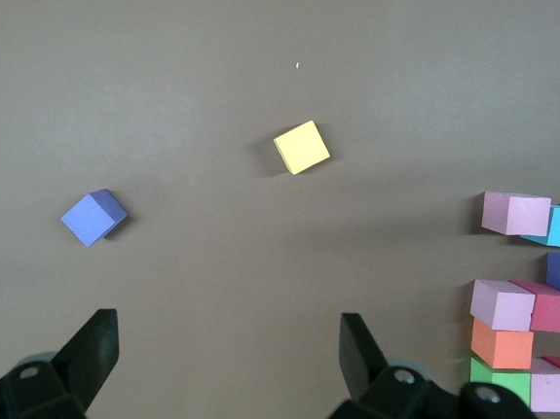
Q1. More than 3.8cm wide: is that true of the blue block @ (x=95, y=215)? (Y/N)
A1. Y.

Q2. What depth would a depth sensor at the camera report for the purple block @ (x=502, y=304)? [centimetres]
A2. 58.1

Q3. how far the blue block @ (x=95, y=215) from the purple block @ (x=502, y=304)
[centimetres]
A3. 63.7

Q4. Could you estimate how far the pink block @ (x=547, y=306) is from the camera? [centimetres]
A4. 58.1

